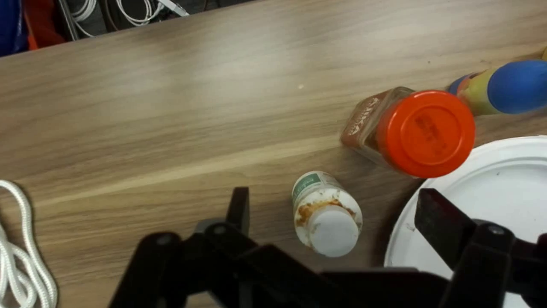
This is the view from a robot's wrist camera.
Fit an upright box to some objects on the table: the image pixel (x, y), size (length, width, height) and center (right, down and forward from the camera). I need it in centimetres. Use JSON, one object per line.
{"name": "white bottle", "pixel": [327, 220], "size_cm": [3.8, 3.6, 9.6], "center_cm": [3.3, 3.3, 21.6]}

